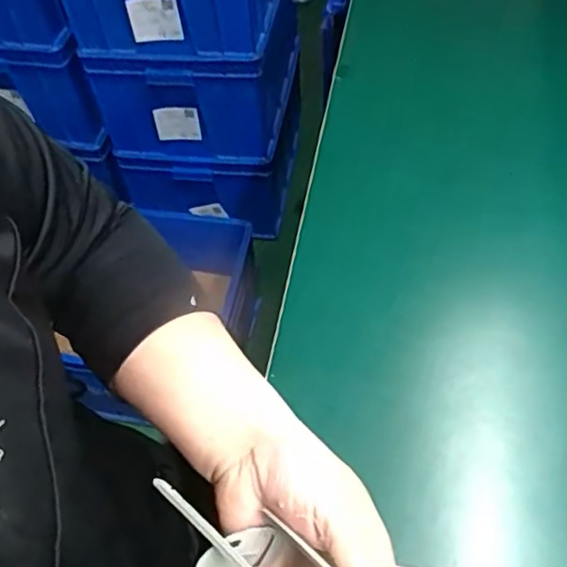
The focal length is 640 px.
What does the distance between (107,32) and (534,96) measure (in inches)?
34.55

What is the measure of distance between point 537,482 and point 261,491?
1.012 ft

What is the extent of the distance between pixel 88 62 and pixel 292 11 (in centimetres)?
63.9

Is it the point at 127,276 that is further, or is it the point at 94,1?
the point at 94,1

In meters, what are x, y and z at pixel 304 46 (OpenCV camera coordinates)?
(0.059, -0.670, 1.845)

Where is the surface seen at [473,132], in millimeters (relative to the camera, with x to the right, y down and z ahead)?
(264, -210, 913)

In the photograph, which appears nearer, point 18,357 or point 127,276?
point 18,357

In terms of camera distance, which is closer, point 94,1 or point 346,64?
point 346,64

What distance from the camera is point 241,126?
4.856 ft

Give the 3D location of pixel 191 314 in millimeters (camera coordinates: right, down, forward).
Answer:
(-53, 18, 363)

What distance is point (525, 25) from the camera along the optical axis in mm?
940

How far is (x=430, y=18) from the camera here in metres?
0.999

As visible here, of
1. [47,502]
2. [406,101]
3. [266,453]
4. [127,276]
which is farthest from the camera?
[406,101]

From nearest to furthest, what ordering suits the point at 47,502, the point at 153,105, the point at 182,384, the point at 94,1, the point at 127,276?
the point at 47,502
the point at 182,384
the point at 127,276
the point at 94,1
the point at 153,105

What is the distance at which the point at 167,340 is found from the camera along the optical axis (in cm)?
34.8

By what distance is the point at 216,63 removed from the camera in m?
1.357

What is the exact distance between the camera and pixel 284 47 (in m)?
1.784

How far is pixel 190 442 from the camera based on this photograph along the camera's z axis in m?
0.328

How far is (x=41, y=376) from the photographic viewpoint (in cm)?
26.9

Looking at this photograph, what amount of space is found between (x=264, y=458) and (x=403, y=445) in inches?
10.76

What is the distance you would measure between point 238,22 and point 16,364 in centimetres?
118.4

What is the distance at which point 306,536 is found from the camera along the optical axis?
0.276 meters

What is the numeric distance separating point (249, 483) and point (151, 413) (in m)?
0.075
